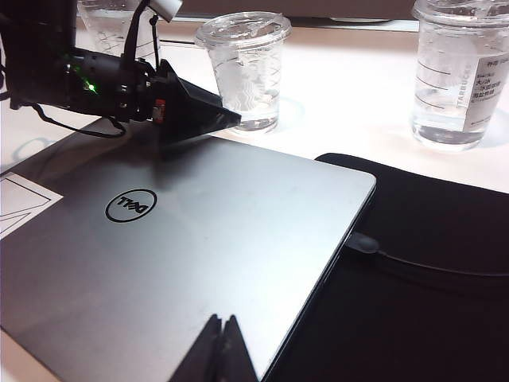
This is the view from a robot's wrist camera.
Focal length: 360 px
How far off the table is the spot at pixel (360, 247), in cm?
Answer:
It's 2.0 cm up.
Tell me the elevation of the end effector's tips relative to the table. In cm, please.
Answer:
The drop is 11.7 cm.
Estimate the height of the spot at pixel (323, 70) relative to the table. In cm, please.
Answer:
Its height is 0.0 cm.
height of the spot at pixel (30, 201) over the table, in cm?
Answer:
It's 2.2 cm up.
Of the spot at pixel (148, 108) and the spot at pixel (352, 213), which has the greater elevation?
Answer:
The spot at pixel (148, 108) is higher.
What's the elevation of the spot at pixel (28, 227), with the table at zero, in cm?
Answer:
Its height is 2.2 cm.
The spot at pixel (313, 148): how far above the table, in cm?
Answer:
Its height is 0.0 cm.
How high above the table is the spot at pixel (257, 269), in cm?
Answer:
Its height is 2.3 cm.
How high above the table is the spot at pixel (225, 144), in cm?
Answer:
Its height is 2.5 cm.
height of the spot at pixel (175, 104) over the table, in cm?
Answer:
Its height is 7.0 cm.
